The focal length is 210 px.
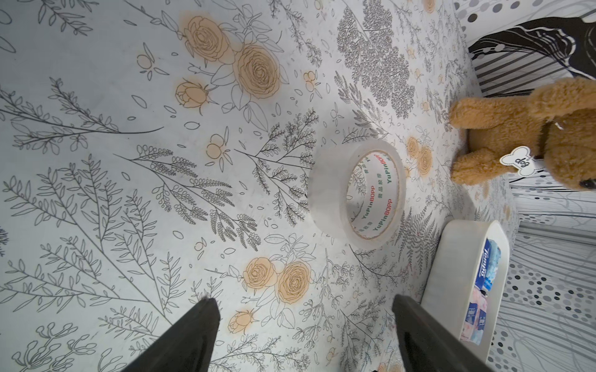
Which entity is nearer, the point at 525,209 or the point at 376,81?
the point at 376,81

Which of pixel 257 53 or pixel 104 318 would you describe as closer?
pixel 104 318

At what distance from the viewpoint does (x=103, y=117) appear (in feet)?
0.404

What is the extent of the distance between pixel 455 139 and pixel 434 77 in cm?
12.3

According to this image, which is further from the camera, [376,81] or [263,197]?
[376,81]

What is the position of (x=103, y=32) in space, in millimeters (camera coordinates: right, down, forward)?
(-114, -83, 120)

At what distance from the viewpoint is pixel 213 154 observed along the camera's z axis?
6.22 inches

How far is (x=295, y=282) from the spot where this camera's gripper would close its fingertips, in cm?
11.9

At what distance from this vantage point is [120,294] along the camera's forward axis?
133 mm

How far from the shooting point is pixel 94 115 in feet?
0.397

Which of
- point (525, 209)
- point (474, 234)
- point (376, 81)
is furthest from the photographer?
point (525, 209)

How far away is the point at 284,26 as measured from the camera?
0.597 feet

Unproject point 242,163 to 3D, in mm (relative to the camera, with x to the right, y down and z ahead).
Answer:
(-48, -18, 170)

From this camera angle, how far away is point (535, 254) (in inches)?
26.74

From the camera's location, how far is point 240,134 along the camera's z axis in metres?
0.168

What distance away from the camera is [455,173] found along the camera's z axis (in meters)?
0.371

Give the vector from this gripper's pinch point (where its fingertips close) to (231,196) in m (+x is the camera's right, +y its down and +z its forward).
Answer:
(-0.056, -0.043, 0.072)

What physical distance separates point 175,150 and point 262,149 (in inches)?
2.54

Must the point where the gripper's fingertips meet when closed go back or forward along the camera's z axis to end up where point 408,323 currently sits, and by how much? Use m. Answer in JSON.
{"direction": "back", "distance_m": 0.019}

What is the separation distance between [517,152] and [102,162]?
18.96 inches

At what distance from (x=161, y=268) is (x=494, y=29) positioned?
0.566 meters

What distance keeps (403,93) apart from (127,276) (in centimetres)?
33.8

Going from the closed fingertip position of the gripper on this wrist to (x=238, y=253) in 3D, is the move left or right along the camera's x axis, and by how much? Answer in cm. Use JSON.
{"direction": "left", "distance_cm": 5.2}

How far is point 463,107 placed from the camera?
34.3cm

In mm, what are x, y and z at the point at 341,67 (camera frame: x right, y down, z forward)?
(42, -118, 221)

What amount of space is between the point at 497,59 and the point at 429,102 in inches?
8.09

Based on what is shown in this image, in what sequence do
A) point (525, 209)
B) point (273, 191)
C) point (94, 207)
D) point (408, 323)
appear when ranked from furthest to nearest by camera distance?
point (525, 209), point (273, 191), point (94, 207), point (408, 323)
